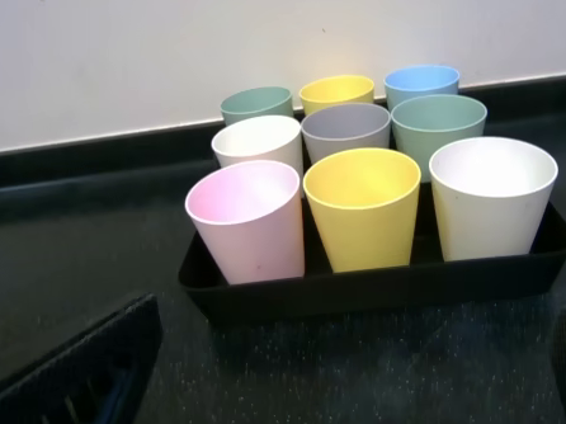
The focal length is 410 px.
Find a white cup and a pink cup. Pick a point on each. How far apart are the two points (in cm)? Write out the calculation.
White cup: at (493, 198), depth ≈ 23.3 cm
Pink cup: at (248, 221), depth ≈ 24.1 cm
Gap across the image ≈ 14.1 cm
Depth gap = 24.1 - 23.3 = 0.8 cm
Distance = √(gap across the image² + depth gap²) = √(14.1² + 0.8²) = 14.1 cm
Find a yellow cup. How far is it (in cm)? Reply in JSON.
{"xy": [362, 208], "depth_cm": 23.5}
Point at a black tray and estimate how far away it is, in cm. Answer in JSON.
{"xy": [380, 283], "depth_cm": 26.4}
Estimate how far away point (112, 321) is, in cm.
9.0
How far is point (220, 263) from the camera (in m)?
0.27
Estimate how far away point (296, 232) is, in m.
0.27
